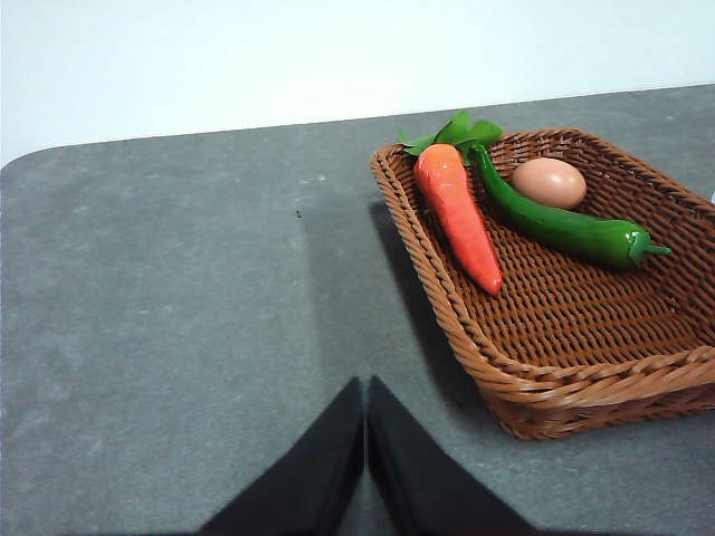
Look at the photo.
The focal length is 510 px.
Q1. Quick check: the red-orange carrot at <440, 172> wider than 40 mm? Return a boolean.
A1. false

